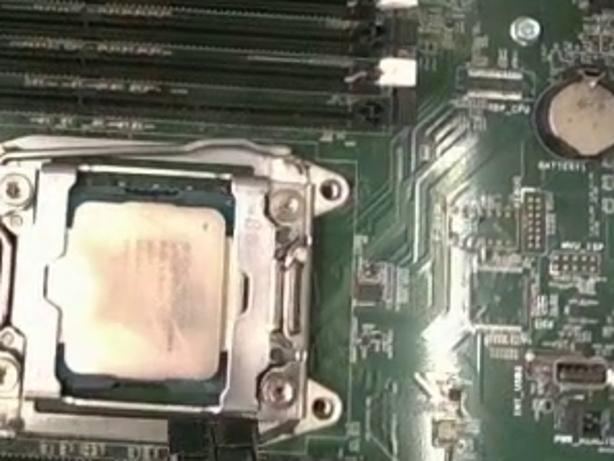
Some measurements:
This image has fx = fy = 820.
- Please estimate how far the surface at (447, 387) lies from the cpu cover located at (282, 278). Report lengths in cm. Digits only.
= 5.2
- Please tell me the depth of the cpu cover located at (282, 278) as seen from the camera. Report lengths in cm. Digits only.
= 21.2
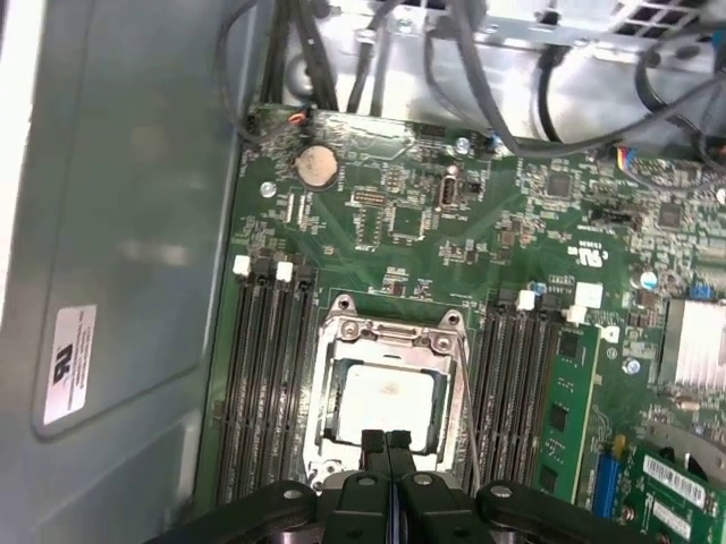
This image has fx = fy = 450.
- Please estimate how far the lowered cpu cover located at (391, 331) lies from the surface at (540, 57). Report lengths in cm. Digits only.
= 16.6
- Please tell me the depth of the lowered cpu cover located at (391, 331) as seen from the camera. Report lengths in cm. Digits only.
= 22.2
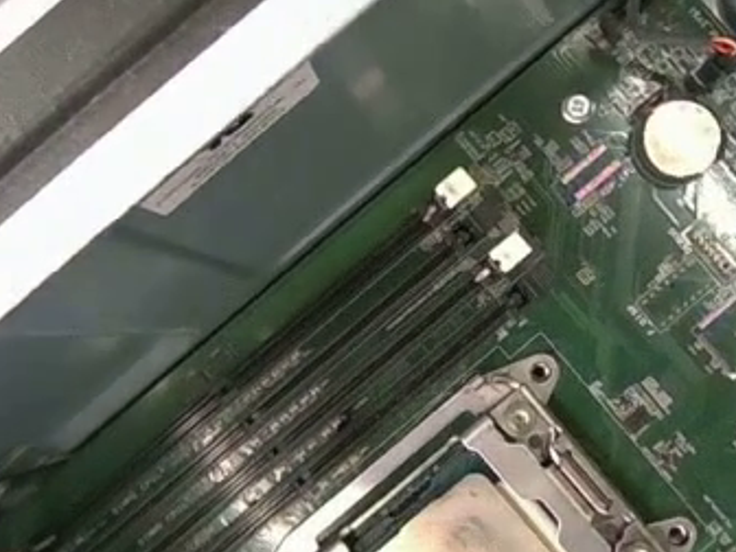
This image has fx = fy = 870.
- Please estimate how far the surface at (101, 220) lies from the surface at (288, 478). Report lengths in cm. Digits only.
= 15.5
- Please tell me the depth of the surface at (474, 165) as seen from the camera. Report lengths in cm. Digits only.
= 22.8
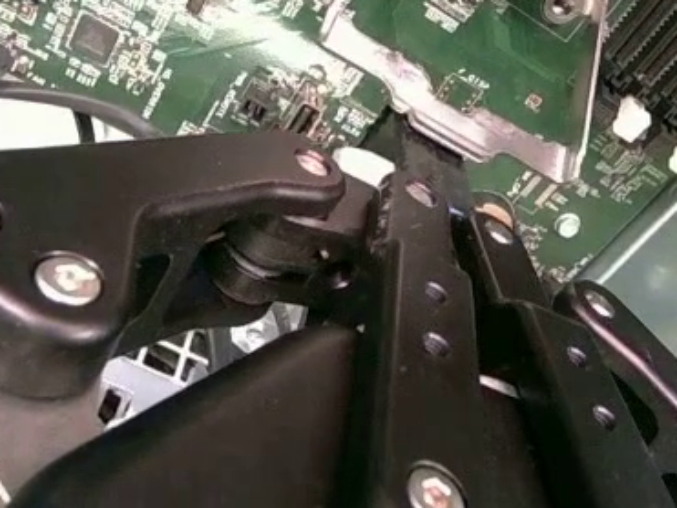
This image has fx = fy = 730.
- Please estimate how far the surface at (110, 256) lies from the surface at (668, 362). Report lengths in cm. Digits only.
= 8.4
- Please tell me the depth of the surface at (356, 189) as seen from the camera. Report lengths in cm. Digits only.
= 13.0
